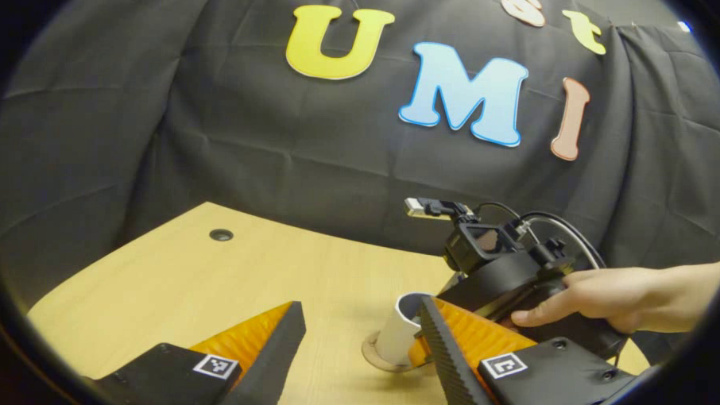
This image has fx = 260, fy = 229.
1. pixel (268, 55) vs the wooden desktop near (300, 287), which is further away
pixel (268, 55)
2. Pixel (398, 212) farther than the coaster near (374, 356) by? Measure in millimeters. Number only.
493
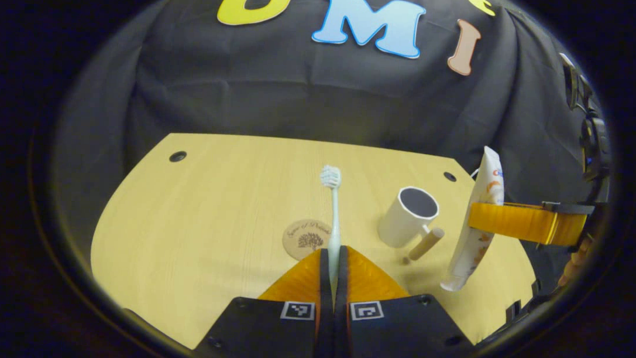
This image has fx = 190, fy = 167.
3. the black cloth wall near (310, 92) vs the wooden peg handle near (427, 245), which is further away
black cloth wall
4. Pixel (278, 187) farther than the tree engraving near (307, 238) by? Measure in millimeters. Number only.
104
